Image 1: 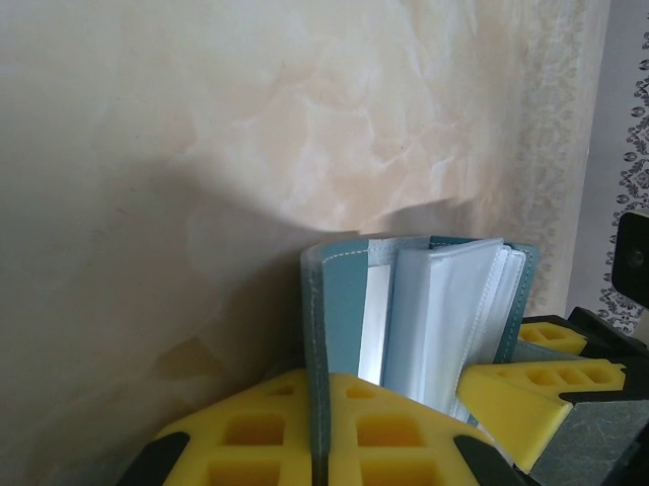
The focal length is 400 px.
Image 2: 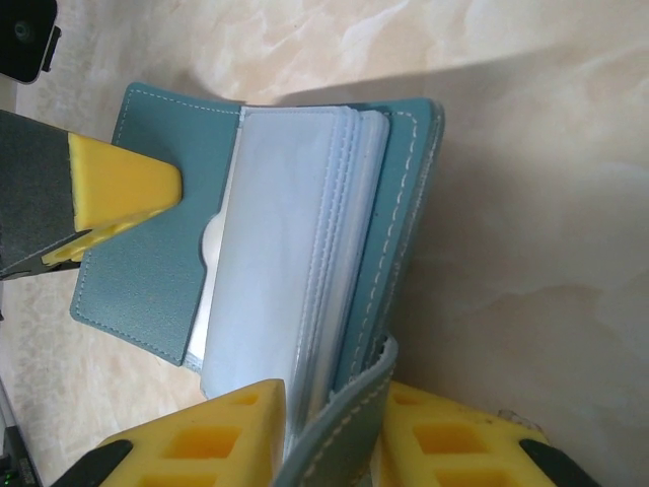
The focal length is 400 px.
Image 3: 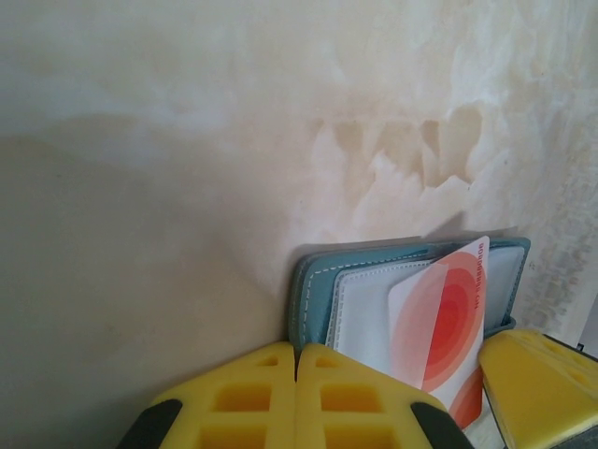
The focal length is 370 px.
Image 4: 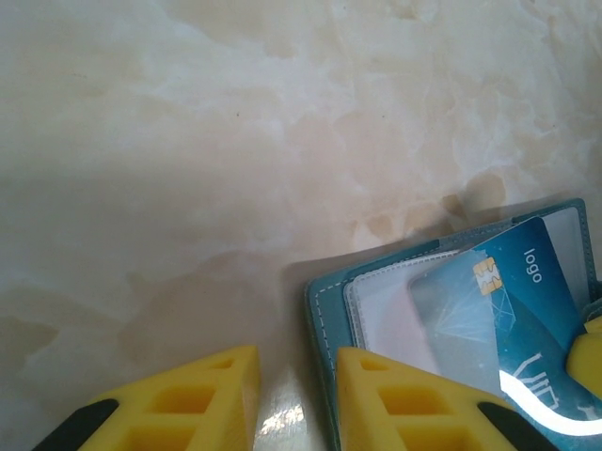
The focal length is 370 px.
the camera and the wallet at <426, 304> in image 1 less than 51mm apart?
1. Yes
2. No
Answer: 2
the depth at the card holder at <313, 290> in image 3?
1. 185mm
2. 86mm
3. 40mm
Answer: 2
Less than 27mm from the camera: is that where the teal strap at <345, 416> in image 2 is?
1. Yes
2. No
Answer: 2
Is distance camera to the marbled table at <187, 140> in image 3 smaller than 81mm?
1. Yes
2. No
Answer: 1
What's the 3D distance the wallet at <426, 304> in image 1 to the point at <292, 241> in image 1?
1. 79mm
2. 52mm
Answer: 2
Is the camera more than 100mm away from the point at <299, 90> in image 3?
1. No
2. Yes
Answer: 1
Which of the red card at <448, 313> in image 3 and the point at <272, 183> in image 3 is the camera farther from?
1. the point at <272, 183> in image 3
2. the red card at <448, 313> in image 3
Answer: 2
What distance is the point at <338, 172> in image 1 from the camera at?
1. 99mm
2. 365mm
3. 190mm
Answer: 1
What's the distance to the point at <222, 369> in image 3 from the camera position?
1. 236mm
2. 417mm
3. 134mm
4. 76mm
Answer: 4
